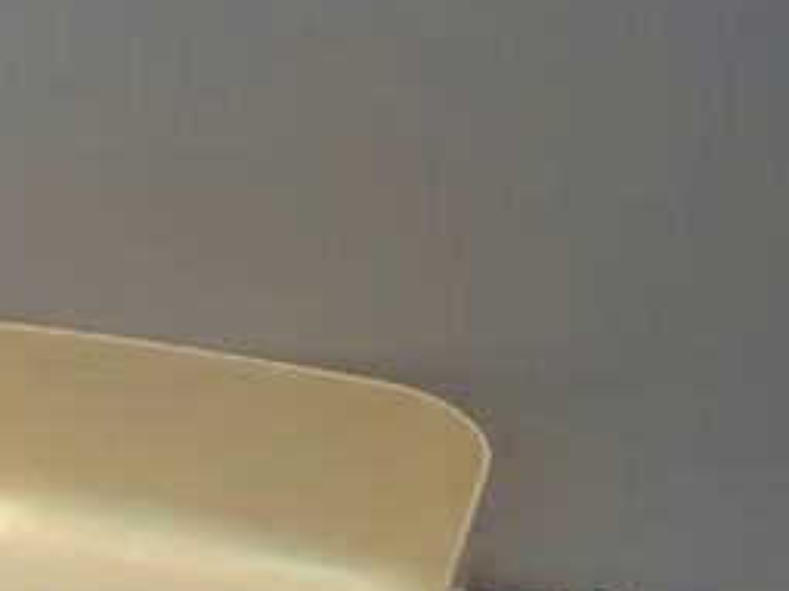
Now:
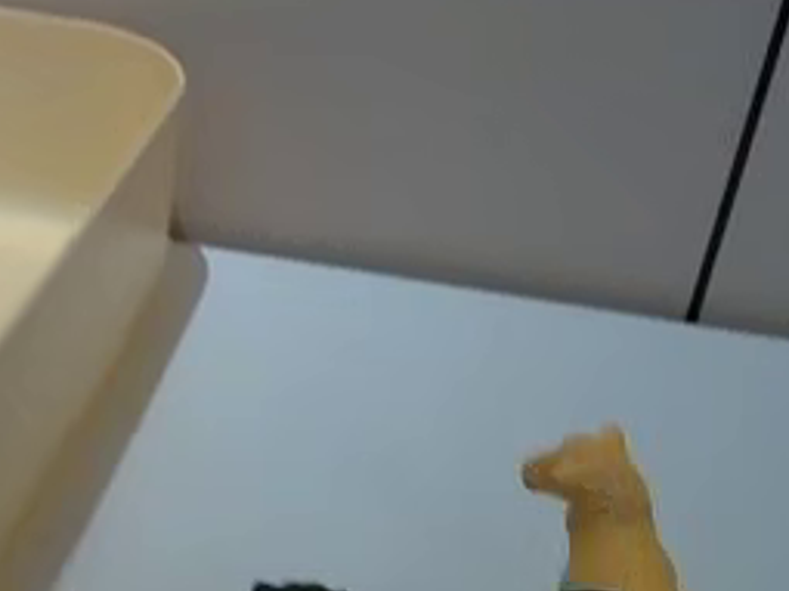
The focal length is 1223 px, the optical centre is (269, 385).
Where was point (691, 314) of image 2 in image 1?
out of view
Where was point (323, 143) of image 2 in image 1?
[615, 499]
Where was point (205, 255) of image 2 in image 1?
out of view
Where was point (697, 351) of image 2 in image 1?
out of view
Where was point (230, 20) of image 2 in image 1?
[525, 380]
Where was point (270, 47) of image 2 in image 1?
[565, 407]
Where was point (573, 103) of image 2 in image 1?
out of view
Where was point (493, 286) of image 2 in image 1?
out of view
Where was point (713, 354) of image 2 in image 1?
out of view
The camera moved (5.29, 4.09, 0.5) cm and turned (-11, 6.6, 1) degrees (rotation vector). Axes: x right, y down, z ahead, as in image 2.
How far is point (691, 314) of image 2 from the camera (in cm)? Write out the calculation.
Same point in image 1: out of view, so can't triangulate
Depth by eye ≈ 44.5 cm
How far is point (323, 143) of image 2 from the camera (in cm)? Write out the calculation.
Same point in image 1: (615, 499)
Lens distortion: small
Corrected for the turn = (615, 499) rotated by (11, -6.6, -1) degrees = (467, 259)
Shift in x = 467 - 323 = 144 px
Pixels from centre = 467 - 269 = 198 px
Depth = (focal length * move right - pixels from centre * move ahead) / shift = (1223 * 5.29 - 198 * 0.5) / 144 = (6469.67 - 99) / 144 = 6370.67 / 144 = 44.2 cm
